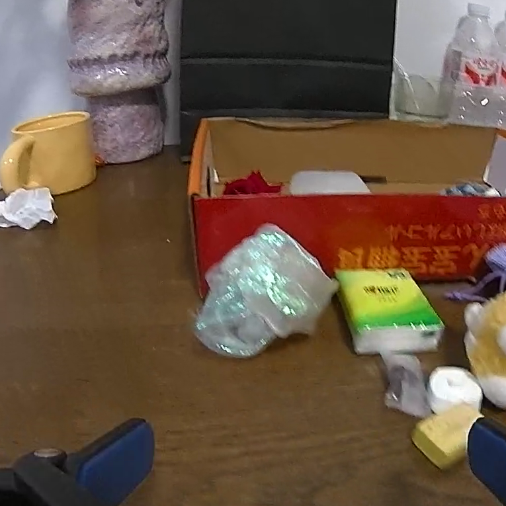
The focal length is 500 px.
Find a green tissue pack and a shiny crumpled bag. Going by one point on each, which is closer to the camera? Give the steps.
Green tissue pack: pixel (387, 308), depth ≈ 28.1 cm
Shiny crumpled bag: pixel (258, 294), depth ≈ 24.4 cm
Comparison: 24.4 < 28.1
Answer: shiny crumpled bag
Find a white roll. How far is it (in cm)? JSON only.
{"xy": [454, 387], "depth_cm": 23.9}
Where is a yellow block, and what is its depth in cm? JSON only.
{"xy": [442, 437], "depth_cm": 20.8}
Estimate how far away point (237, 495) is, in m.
0.194
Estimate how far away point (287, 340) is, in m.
0.285
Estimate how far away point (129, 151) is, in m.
0.577
